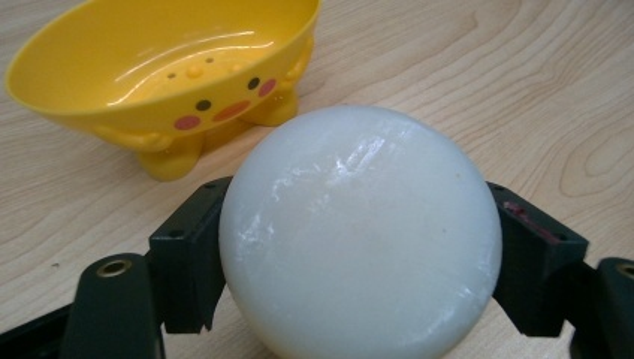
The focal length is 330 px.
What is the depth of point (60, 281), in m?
0.134
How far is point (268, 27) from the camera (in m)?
0.171
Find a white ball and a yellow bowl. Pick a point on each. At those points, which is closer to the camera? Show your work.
White ball: pixel (362, 237), depth: about 6.1 cm
Yellow bowl: pixel (141, 71), depth: about 16.0 cm
Depths: 6.1 < 16.0
Closer: white ball
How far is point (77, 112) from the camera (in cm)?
10.9
